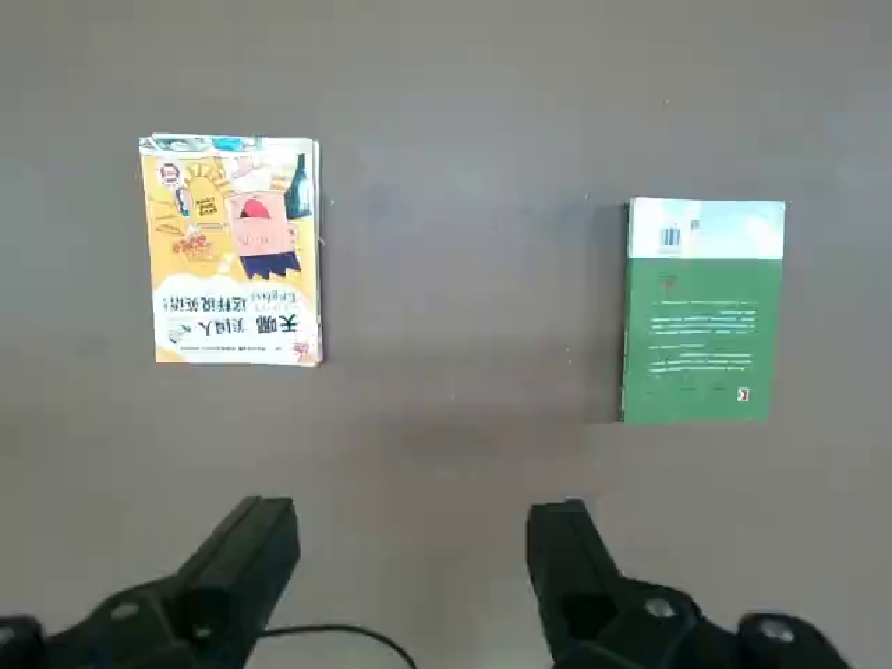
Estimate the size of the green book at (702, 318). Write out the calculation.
True size ≈ 23.6 cm
Endpoints: (698, 420), (708, 201)
Size in the image = √((708 - 698)² + (420 - 201)²) = 219 px
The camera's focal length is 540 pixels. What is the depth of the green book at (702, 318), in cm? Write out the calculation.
Distance from the camera = focal length · true size / size in the image = 540 · 23.6 / 219 = 58.2 cm
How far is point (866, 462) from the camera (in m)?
0.62
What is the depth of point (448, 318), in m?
0.59
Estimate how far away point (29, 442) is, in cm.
61.5
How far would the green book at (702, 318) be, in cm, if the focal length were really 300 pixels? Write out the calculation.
Distance from the camera = focal length · true size / size in the image = 300 · 23.6 / 219 = 32.3 cm
